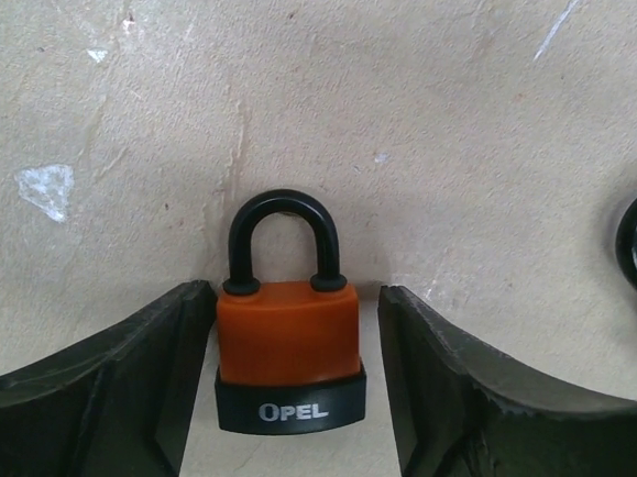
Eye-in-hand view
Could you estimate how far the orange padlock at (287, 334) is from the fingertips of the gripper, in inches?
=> 0.7 inches.
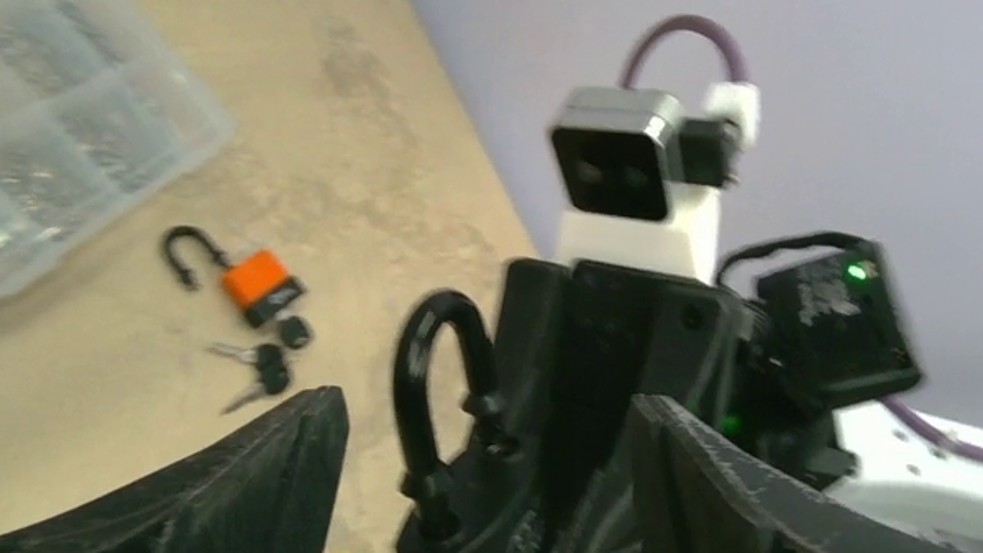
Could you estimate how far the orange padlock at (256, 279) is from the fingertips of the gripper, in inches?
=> 14.5 inches.
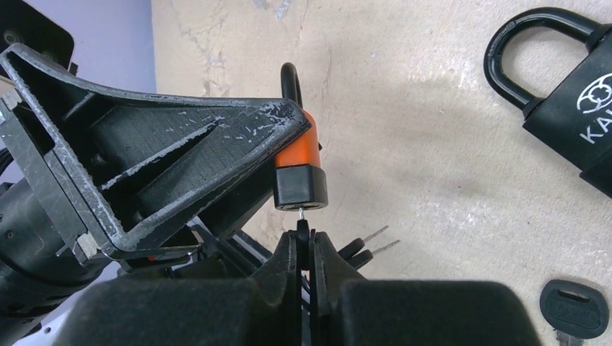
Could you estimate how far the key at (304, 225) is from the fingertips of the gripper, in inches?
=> 0.5 inches.
